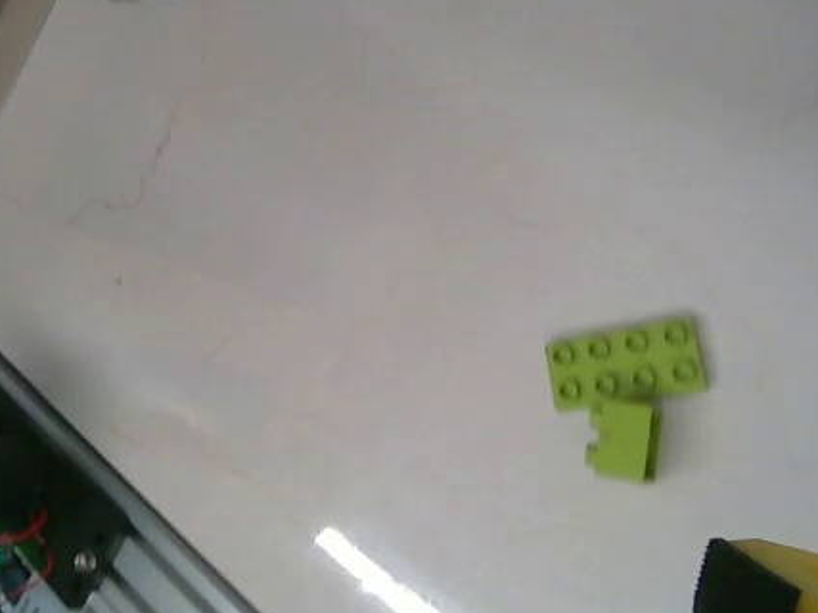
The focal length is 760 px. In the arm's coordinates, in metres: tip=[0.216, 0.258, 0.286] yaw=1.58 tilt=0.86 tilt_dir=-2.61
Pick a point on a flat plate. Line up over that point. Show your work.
Flat plate: pixel (629, 364)
Spot straight below the gripper: (645, 514)
Gap right in the image ≈ 0.001 m
Gap up in the image ≈ 0.064 m
Image right, in the arm's axes = (cos(yaw), sin(yaw)) = (cos(1.58), sin(1.58)) = (-0.009, 1.000)
Image up, in the arm's axes = (-sin(yaw), cos(yaw)) = (-1.000, -0.009)
Move = gap right × image right + gap up × image up = 0.001 × (-0.009, 1.000) + 0.064 × (-1.000, -0.009) = (-0.064, 0.000) m
Target = tip + move = (0.216, 0.258) + (-0.064, 0.000) = (0.152, 0.258) m
Distance to move = √((-0.064)² + 0.000²) = 0.064 m
Already lined up (within 0.02 m)? 0.064 ≥ 0.02, so no
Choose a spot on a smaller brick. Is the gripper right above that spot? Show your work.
Smaller brick: pixel (627, 441)
Spot straight below the gripper: (645, 514)
Gap right in the image ≈ 0.000 m
Gap up in the image ≈ 0.030 m
Image right, in the arm's axes = (cos(yaw), sin(yaw)) = (cos(1.58), sin(1.58)) = (-0.009, 1.000)
Image up, in the arm's axes = (-sin(yaw), cos(yaw)) = (-1.000, -0.009)
Move = gap right × image right + gap up × image up = 0.000 × (-0.009, 1.000) + 0.030 × (-1.000, -0.009) = (-0.030, 0.000) m
Target = tip + move = (0.216, 0.258) + (-0.030, 0.000) = (0.186, 0.258) m
Distance to move = √((-0.030)² + 0.000²) = 0.030 m
Lined up (within 0.02 m)? 0.030 ≥ 0.02, so no
